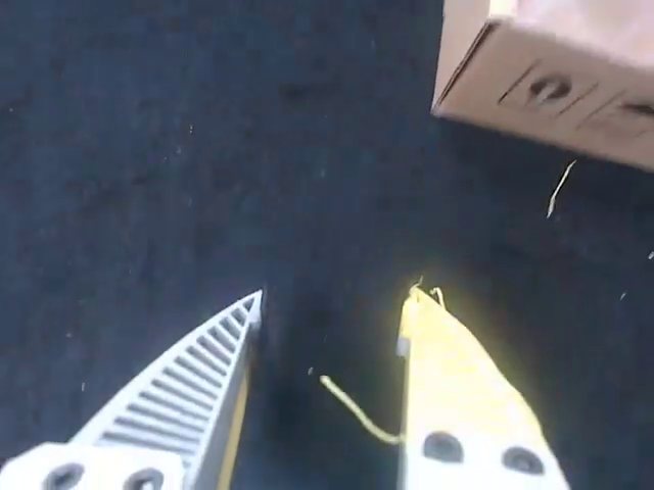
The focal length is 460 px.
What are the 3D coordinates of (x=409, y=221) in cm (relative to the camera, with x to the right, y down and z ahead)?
(3.3, -0.6, 16.4)

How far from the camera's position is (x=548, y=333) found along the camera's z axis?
0.16 m

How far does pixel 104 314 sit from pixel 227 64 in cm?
9.9

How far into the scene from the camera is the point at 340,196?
16.4cm

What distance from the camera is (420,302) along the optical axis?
121 mm

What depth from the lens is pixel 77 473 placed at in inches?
2.77

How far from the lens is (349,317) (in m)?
0.15

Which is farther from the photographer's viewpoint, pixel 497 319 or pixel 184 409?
pixel 497 319

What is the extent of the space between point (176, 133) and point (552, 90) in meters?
0.13

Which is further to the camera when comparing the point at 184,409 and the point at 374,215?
the point at 374,215

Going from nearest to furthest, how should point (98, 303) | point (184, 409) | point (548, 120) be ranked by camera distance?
1. point (184, 409)
2. point (98, 303)
3. point (548, 120)

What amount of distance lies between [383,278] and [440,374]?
0.06 m

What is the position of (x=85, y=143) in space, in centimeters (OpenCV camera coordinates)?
(-7.8, -3.2, 15.7)

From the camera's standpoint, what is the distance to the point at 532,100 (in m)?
0.16

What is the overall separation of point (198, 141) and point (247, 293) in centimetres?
5.7

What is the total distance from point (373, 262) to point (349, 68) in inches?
3.03

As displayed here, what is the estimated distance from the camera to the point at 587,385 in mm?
155

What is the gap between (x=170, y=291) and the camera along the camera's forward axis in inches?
5.77

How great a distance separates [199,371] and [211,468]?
0.066ft

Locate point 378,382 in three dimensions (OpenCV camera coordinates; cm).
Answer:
(2.0, 4.5, 14.7)

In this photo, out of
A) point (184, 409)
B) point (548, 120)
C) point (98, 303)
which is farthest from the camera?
point (548, 120)

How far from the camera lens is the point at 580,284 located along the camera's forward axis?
0.544 feet
